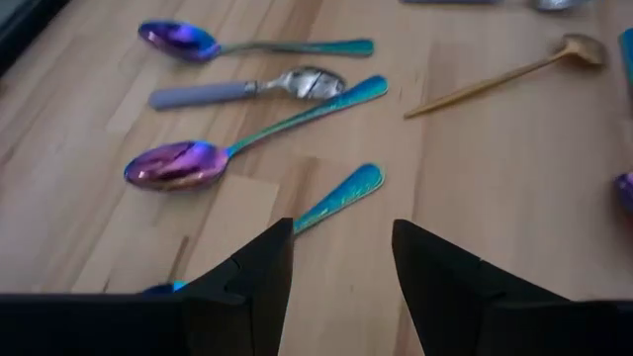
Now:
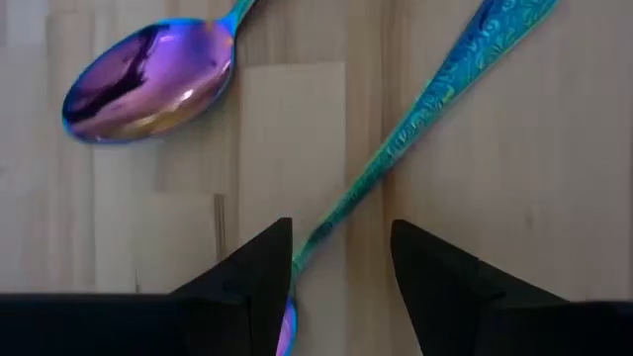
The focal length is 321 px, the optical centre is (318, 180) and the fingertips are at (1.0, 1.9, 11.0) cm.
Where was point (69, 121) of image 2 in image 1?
[129, 172]
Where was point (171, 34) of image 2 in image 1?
[199, 147]
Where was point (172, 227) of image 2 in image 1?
[148, 252]
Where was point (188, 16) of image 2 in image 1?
[210, 142]
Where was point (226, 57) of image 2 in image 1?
[222, 165]
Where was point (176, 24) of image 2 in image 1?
[203, 143]
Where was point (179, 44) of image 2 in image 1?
[201, 153]
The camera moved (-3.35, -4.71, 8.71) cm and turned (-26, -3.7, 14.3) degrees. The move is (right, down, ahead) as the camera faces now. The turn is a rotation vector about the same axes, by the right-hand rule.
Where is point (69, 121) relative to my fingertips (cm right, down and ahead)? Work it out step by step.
In image 1: (129, 172)
Lens distortion: small
Without the rotation = (129, 172) rotated by (26, 3.7, -14.3) degrees = (127, 69)
Parallax in x = 127 − 69 = 58 px
Pixels from centre = 127 − 318 = -191 px
Depth = (focal length × move right − pixels from centre × move ahead) ÷ parallax = (321 × (-3.35) − (-191) × 8.71) ÷ 58 = (-1075.35 − (-1663.61)) ÷ 58 = 588.26 ÷ 58 = 10.1 cm
Right of the camera ≈ -8.0 cm
Down from the camera ≈ -1.9 cm
From the fingertips = (right, down, depth) − fingertips = (-8.0, -1.9, 10.1) − (1.0, 1.9, 11.0) = (-9.0, -3.8, -0.9) cm
Would the fingertips close on that exact spot? no
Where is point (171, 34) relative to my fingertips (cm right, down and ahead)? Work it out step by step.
In image 1: (199, 147)
Lens distortion: small, but there's too little parallax to triangulate reliably
Estimated depth ≈ 11.2 cm
Right of the camera = (x − centre x) × depth ÷ focal length = (171 − 318) × 11.2 ÷ 321 = -5.1 cm
Down from the camera = (y − centre y) × depth ÷ focal length = (34 − 180) × 11.2 ÷ 321 = -5.1 cm
From the fingertips = (right, down, depth) − fingertips = (-5.1, -5.1, 11.2) − (1.0, 1.9, 11.0) = (-6.1, -7.0, 0.2) cm
Would the fingertips close on that exact spot? no
